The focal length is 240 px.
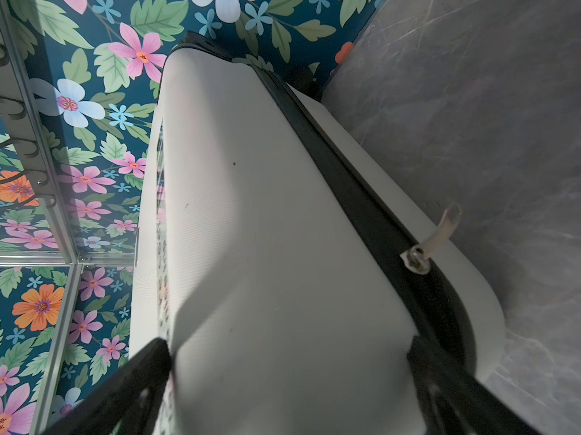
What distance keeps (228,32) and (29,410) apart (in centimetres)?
96.0

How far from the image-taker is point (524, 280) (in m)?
0.171

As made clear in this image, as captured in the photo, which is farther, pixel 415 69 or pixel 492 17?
pixel 415 69

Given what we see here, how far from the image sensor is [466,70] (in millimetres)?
212

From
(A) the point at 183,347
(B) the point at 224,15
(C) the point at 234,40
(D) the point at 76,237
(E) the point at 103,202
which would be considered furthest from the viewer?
(D) the point at 76,237

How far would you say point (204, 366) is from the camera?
0.281 feet

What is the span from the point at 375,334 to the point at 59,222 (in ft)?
2.484

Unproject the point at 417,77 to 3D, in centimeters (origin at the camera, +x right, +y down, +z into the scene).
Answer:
(13.1, -13.6, 25.0)

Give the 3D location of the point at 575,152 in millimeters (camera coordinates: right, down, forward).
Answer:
(180, -39, 155)

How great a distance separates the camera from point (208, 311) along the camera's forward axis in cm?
9.3

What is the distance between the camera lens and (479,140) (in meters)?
0.199

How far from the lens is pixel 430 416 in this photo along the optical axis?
8.3 centimetres

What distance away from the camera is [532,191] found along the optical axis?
0.171 m

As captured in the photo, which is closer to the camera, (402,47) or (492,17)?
(492,17)

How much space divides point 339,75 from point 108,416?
39.8 centimetres

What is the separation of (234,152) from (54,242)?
870 millimetres

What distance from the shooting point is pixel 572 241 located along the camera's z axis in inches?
6.05

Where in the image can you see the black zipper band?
(357, 180)
